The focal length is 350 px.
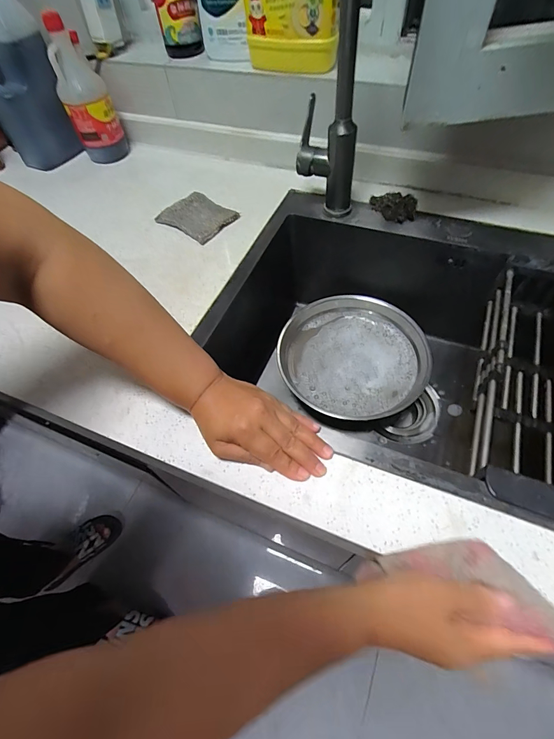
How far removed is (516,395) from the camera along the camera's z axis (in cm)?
49.3

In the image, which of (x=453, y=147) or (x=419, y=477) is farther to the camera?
(x=453, y=147)

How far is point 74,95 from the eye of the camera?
72.1cm

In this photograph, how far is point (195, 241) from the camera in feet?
1.964

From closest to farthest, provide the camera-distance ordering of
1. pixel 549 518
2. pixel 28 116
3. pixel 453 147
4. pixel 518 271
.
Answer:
pixel 549 518
pixel 518 271
pixel 453 147
pixel 28 116

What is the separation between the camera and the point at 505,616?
27.2cm

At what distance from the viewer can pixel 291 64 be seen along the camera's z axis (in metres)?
0.757

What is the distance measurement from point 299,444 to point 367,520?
0.094 meters

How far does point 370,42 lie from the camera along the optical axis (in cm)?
66.2

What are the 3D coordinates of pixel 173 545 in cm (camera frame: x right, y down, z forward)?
(-31.2, 53.1, 107.0)

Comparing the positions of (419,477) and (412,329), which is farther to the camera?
(412,329)

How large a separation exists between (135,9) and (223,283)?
0.833 m

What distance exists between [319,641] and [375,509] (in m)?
0.121

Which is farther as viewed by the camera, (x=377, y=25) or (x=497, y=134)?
(x=377, y=25)

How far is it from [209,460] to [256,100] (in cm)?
78.2

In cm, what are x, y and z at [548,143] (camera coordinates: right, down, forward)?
(40.5, -33.6, 52.9)

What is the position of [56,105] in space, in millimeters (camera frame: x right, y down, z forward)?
(-459, -549, 738)

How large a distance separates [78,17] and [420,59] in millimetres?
706

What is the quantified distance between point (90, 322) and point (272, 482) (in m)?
0.226

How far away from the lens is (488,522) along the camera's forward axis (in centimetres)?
32.9

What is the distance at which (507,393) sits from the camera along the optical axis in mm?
494

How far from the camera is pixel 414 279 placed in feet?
2.131

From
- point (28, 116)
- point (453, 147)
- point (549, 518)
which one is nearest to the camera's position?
point (549, 518)
